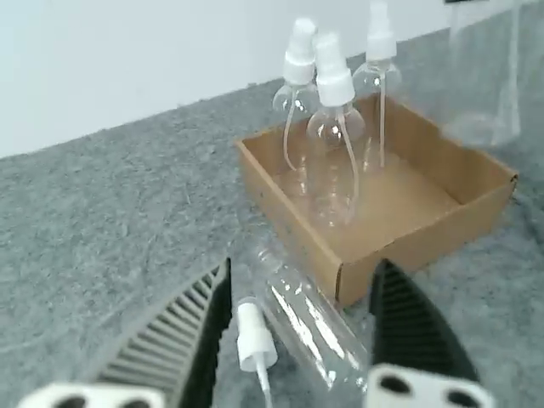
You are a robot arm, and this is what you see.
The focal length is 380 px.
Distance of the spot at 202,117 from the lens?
50.0 cm or so.

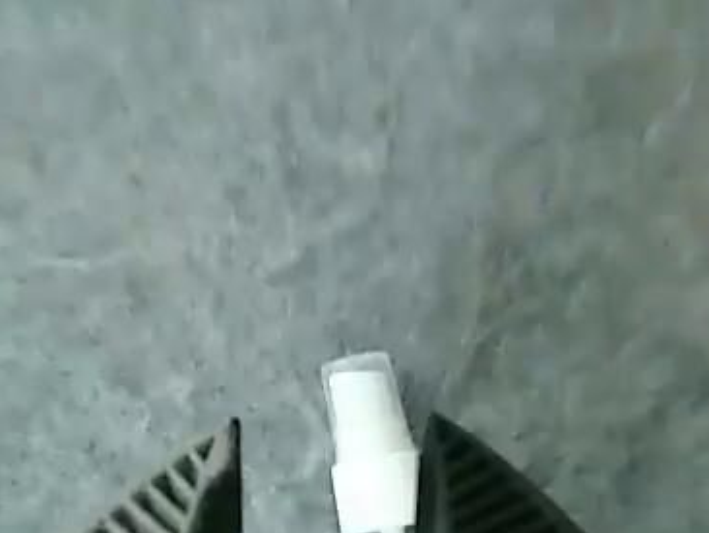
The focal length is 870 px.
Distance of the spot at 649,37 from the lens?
23.3 cm or so.

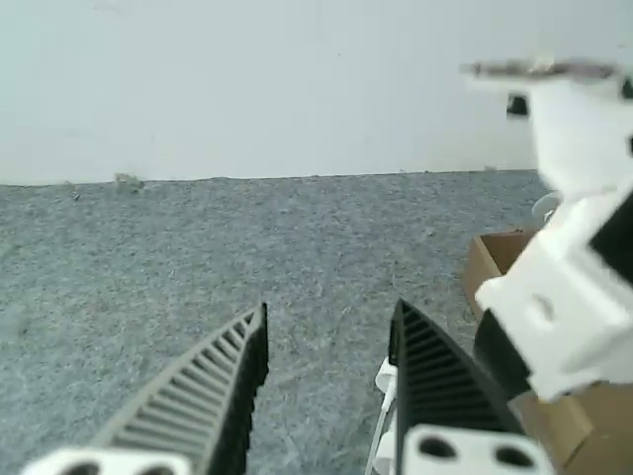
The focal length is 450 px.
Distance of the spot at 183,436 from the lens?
7.9 cm or so.

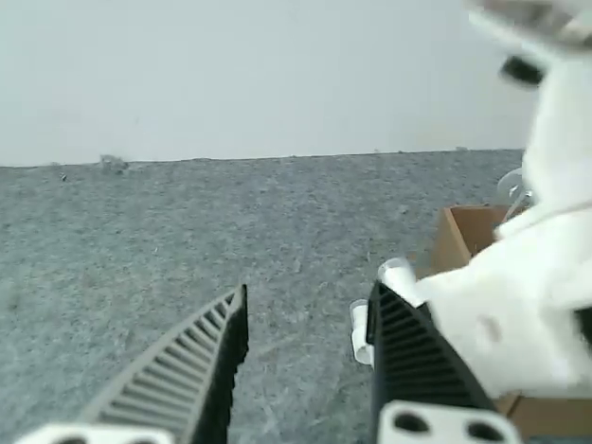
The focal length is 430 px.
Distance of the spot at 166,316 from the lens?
39.0 cm or so.

